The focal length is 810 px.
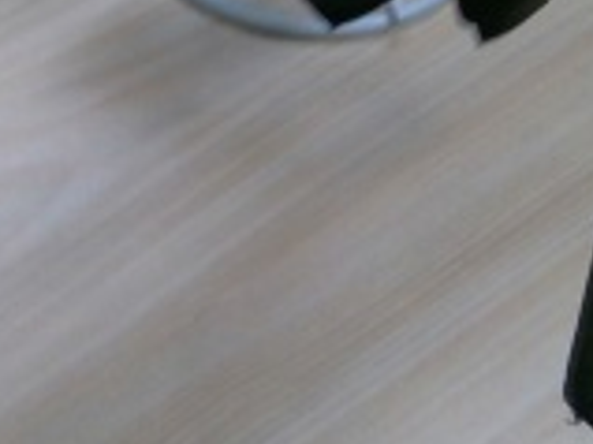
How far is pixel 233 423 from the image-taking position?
0.219m

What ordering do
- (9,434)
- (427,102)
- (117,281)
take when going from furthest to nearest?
(427,102)
(117,281)
(9,434)

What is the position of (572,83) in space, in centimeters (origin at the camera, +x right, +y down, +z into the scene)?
(8.7, -4.5, 29.1)

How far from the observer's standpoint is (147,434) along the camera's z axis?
0.695 ft

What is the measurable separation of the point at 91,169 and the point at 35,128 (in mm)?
22

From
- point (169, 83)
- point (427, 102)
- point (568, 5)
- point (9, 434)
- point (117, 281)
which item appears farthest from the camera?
point (568, 5)

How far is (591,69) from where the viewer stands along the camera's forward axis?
0.968 feet

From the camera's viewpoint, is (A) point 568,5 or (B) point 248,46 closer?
(B) point 248,46

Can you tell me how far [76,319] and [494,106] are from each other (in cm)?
15.1

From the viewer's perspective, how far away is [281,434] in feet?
0.727

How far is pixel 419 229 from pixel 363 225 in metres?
0.017

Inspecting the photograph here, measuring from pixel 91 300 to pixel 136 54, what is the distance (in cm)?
8.3

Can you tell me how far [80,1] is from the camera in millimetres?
258

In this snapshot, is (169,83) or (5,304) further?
(169,83)

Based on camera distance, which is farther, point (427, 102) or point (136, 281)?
point (427, 102)

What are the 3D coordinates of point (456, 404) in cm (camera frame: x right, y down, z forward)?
(4.3, 5.1, 23.8)

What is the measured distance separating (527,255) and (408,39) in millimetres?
80

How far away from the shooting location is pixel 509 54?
11.39 inches

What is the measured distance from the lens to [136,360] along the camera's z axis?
0.716 feet

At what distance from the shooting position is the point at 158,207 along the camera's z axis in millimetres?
237

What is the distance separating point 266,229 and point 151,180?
0.037m

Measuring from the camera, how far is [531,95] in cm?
28.5

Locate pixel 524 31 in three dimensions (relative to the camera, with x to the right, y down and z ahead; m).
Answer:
(0.073, -0.063, 0.295)
